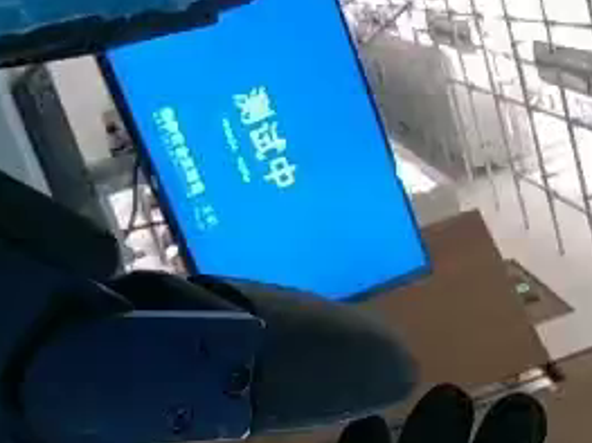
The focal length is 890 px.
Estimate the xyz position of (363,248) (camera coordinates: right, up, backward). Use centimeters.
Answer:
(9.8, -3.8, -129.4)

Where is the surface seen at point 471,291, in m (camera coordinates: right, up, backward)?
(0.757, -0.298, -3.859)

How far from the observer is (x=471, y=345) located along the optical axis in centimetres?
368.9

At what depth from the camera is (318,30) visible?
1.226m

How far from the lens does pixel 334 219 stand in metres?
1.280

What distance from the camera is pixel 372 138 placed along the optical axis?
126.7cm

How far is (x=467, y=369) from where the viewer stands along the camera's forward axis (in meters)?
3.622

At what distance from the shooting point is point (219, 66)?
1.213 metres

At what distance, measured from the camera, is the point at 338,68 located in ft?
4.071

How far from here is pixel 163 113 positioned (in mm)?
1214

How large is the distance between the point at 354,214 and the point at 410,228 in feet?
0.286

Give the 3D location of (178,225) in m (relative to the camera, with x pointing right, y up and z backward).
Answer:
(-0.165, -0.005, -1.246)

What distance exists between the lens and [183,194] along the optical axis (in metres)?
1.239
